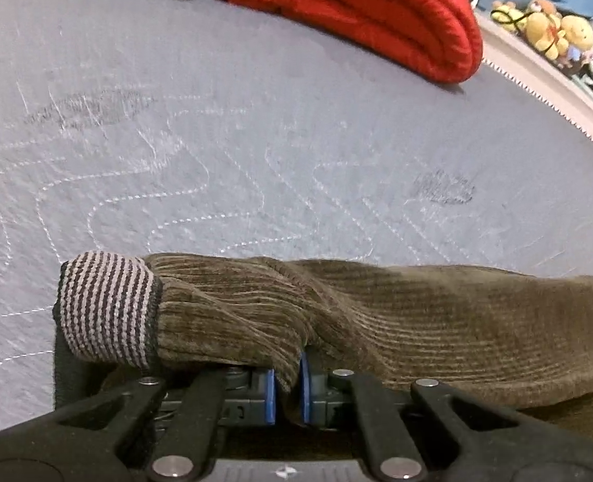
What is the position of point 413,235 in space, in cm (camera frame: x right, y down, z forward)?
(12.2, -0.6, 39.3)

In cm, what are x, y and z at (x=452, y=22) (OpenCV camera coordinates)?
(31.0, -43.5, 63.4)

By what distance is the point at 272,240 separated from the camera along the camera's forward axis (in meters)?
0.327

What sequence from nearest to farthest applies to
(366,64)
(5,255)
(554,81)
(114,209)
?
(5,255) < (114,209) < (366,64) < (554,81)

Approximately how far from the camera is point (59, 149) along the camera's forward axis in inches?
12.22

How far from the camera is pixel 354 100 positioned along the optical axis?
21.87 inches

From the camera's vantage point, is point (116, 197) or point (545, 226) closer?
point (116, 197)

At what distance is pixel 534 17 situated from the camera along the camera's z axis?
1139mm

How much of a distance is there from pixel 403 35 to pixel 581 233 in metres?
0.526

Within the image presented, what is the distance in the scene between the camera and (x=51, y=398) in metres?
0.185

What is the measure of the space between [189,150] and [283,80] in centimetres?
23.1

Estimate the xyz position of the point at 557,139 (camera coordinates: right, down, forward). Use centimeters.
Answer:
(74.7, -29.7, 89.8)

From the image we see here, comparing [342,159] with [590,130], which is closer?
[342,159]

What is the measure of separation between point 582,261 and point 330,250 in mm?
474

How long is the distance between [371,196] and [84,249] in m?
0.288

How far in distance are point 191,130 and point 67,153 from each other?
0.434ft

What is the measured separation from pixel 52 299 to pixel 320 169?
293 millimetres

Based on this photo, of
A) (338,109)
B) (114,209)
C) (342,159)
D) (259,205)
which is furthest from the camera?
(338,109)

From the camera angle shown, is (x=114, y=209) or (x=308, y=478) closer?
(x=308, y=478)

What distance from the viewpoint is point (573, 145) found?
960 millimetres

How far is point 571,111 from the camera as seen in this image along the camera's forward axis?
3.841 feet

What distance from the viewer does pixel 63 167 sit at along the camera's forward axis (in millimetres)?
299

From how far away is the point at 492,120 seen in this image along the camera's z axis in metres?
0.747
